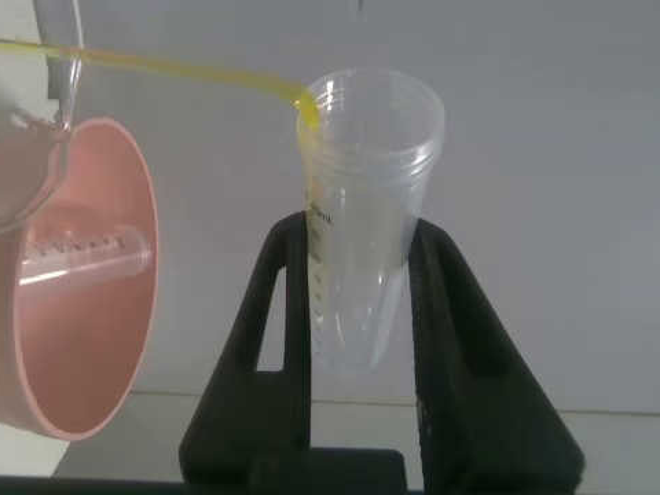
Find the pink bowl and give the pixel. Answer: (118, 360)
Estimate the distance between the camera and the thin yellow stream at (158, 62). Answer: Close to 27.5 cm.
